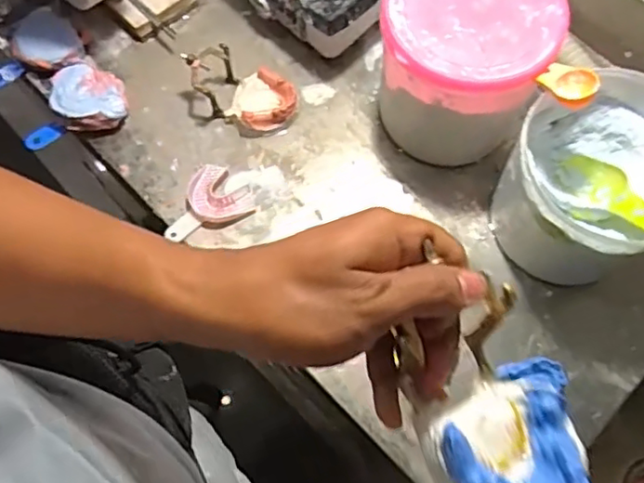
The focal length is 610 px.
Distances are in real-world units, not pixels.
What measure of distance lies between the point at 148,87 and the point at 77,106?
0.083 metres

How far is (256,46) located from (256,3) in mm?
51

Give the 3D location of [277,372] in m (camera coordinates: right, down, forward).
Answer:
(-0.100, 0.297, 1.388)

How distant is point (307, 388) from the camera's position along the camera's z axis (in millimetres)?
1399

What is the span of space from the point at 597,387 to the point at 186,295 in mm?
448

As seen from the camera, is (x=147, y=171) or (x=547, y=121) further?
(x=147, y=171)

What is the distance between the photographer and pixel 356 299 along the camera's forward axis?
260mm

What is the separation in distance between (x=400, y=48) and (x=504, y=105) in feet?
0.338

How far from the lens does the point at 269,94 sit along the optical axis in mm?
657

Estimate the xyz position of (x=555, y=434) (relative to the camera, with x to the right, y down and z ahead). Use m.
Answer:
(0.114, 0.094, 0.294)

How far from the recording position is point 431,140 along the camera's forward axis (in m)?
0.656

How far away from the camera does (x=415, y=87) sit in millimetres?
539

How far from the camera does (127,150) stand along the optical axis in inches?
25.80

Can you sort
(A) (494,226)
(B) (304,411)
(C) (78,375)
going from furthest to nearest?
(B) (304,411)
(A) (494,226)
(C) (78,375)

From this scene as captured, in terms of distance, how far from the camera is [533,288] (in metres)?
0.602

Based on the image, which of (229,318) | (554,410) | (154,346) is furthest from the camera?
(154,346)

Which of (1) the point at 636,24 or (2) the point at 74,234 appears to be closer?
(2) the point at 74,234

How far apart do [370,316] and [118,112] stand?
479 mm

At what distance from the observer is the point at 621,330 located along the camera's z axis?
595 mm

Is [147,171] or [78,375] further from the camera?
[147,171]

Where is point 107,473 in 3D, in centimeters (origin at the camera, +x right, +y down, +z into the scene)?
(-11.4, 12.3, 33.1)

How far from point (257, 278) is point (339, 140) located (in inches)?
16.64

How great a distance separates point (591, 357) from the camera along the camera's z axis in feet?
1.918
